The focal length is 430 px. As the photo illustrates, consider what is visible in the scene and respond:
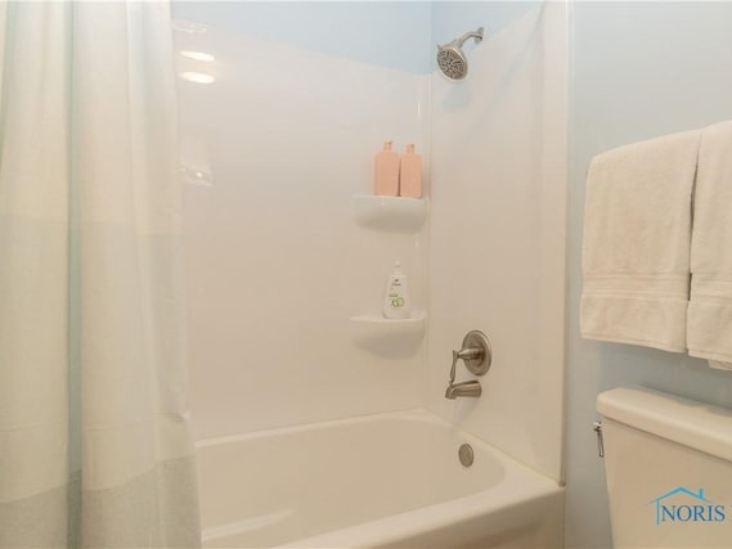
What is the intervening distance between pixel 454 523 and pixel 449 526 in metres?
0.01

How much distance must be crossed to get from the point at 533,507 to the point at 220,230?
3.97 ft

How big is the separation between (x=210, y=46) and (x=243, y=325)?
92 cm

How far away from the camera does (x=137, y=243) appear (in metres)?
0.75

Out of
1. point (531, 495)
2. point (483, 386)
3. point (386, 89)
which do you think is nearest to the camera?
point (531, 495)

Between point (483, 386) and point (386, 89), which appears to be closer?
point (483, 386)

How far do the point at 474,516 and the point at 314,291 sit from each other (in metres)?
0.88

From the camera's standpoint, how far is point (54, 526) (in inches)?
26.9

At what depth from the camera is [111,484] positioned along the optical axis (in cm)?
69

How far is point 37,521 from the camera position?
669 mm

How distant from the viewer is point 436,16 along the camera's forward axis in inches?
66.0

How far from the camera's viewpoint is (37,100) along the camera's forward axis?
0.68 m

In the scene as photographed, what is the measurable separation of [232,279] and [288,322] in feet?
0.80

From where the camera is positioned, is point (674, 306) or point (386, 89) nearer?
point (674, 306)

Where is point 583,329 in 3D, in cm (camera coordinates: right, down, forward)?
(46, 12, 89)

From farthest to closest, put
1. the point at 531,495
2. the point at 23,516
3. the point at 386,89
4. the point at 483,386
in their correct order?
the point at 386,89 → the point at 483,386 → the point at 531,495 → the point at 23,516

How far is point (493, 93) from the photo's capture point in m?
1.35

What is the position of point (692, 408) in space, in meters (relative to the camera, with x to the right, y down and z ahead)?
(0.59, 0.24, 0.76)

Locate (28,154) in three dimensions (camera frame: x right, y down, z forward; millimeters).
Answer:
(-511, -182, 670)

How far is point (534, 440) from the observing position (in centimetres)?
118

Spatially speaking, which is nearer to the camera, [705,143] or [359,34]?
[705,143]

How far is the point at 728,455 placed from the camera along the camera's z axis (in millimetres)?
645

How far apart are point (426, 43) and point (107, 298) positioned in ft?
5.09
